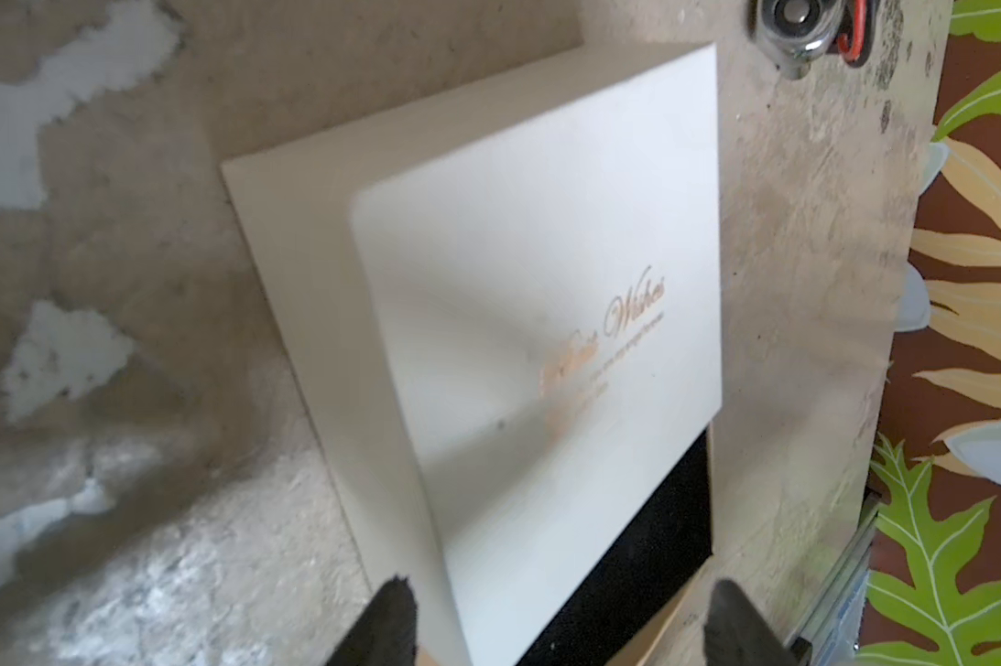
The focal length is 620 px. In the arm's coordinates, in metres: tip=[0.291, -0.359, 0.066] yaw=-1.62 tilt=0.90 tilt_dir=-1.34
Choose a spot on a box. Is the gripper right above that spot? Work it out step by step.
Box: at (485, 238)
Where the gripper would land: (493, 571)
Gap right in the image ≈ -0.001 m
Gap up in the image ≈ 0.055 m
Image right, in the arm's axes = (cos(yaw), sin(yaw)) = (cos(-1.62), sin(-1.62)) = (-0.049, -0.999)
Image up, in the arm's axes = (-sin(yaw), cos(yaw)) = (0.999, -0.049)
Move = gap right × image right + gap up × image up = -0.001 × (-0.049, -0.999) + 0.055 × (0.999, -0.049) = (0.055, -0.002) m
Goal = tip + move = (0.291, -0.359) + (0.055, -0.002) = (0.346, -0.361) m
Distance to move = √(0.055² + (-0.002)²) = 0.055 m
Lined up (within 0.02 m)? 0.055 ≥ 0.02, so no
